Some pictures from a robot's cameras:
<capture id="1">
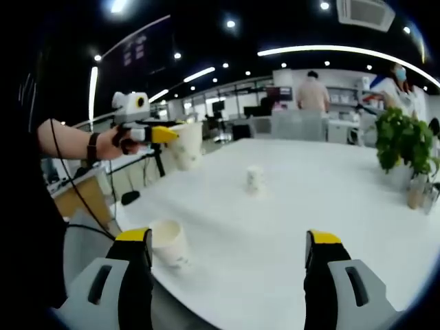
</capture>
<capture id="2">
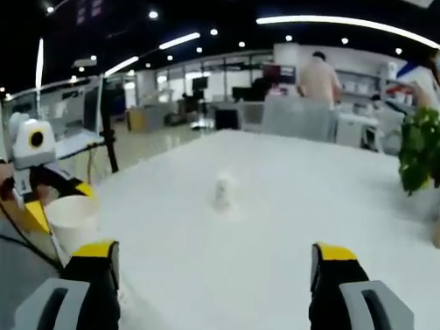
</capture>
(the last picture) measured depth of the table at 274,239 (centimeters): 33.8
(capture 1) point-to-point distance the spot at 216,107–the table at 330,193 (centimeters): 486.9
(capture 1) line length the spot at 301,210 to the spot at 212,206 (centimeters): 25.9
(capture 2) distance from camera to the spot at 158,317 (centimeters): 18.5
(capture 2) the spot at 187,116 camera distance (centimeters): 531.2
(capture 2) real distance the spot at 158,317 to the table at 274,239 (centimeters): 25.7
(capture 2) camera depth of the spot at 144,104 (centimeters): 495.2
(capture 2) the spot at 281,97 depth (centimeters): 110.1
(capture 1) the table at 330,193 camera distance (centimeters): 38.0
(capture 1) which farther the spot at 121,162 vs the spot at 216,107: spot at 216,107
